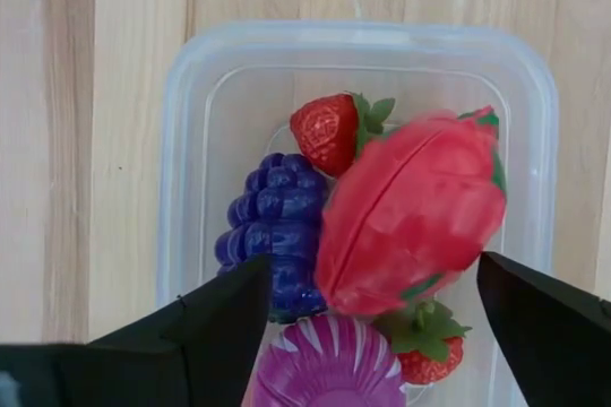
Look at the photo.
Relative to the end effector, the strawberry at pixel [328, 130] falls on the left.
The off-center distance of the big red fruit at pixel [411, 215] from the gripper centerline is 0.9 centimeters to the right.
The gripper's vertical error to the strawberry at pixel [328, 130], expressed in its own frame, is 3.4 centimeters up.
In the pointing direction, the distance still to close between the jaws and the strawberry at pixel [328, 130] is 4.0 centimeters.
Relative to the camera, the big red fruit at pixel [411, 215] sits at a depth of 9.9 centimeters.
